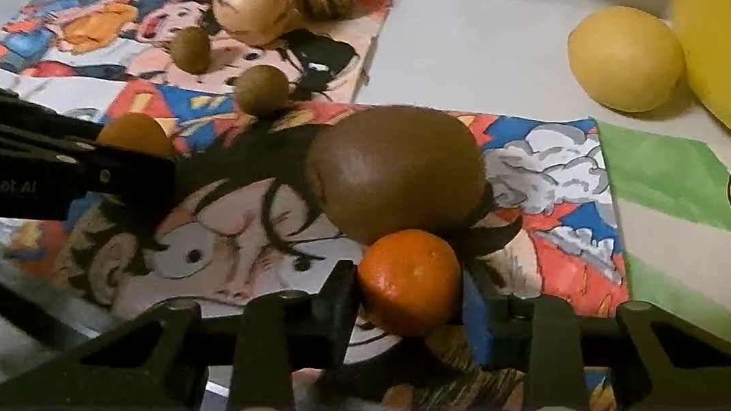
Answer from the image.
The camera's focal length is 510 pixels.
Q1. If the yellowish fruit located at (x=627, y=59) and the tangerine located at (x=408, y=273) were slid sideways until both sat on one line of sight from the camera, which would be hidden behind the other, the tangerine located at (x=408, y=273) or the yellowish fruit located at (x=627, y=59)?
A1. The yellowish fruit

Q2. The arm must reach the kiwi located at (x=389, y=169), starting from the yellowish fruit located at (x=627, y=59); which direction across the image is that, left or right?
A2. Left

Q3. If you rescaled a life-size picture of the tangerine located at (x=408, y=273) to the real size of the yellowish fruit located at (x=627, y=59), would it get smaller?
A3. No

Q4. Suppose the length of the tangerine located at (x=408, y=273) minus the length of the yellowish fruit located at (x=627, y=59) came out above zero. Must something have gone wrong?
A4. Yes

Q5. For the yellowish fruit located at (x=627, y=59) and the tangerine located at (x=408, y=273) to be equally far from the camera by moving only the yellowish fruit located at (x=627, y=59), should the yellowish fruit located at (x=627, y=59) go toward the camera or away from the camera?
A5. Toward the camera

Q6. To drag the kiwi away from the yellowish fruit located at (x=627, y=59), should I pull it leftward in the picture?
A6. Yes

